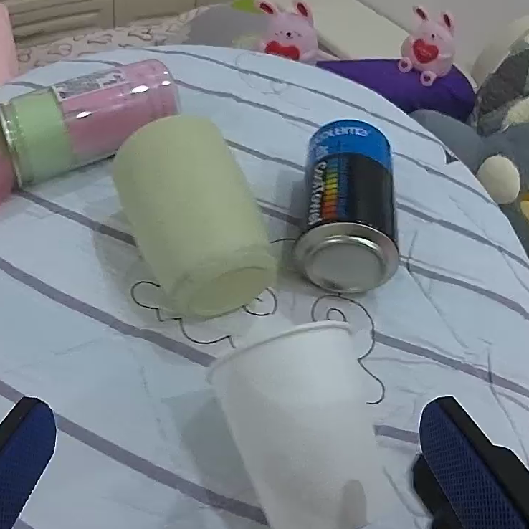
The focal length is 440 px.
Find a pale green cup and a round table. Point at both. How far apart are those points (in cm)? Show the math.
Pale green cup: pixel (192, 218), depth ≈ 22.2 cm
Round table: pixel (13, 345), depth ≈ 22.6 cm
Gap across the image ≈ 12.4 cm
Depth gap = 22.6 - 22.2 = 0.4 cm
Total distance = √(gap across the image² + depth gap²) = √(12.4² + 0.4²) = 12.4 cm
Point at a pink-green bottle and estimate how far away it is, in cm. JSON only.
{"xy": [49, 129], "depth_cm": 26.8}
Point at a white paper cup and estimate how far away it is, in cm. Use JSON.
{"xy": [299, 432], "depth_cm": 16.2}
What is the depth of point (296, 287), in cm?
27.4
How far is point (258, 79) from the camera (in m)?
0.421
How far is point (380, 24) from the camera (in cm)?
125.2
